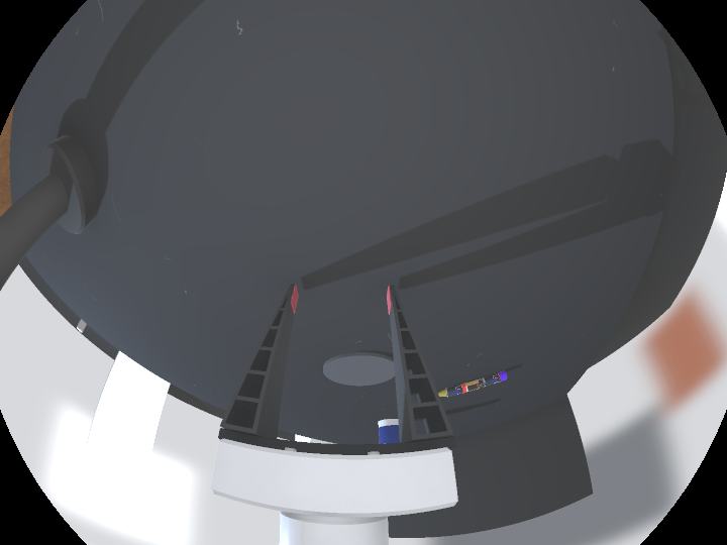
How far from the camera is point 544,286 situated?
0.184 metres

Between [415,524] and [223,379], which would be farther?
[415,524]

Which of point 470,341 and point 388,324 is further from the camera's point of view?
point 470,341

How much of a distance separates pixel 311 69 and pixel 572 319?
0.370m

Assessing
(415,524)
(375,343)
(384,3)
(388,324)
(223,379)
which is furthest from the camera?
(415,524)

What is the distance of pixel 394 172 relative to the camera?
119mm

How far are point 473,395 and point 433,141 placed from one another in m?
0.440

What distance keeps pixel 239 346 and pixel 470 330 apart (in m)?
0.247

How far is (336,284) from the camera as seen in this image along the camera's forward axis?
0.568 feet

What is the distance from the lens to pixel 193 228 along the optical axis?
135 millimetres

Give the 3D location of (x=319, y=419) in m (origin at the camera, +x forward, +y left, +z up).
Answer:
(0.453, 0.095, -0.319)

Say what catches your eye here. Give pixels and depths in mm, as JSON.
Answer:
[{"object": "marker", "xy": [474, 385], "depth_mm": 315}, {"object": "coaster", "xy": [359, 368], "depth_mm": 260}, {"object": "bottle", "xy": [389, 431], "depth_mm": 435}]

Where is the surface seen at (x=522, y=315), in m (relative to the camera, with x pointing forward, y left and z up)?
(0.213, -0.166, -0.045)

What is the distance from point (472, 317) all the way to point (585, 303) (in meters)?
0.176

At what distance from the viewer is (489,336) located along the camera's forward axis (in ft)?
0.770

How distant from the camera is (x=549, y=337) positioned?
0.257 m

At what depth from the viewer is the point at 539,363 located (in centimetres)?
32.0

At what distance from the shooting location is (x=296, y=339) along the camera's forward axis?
22.3 centimetres
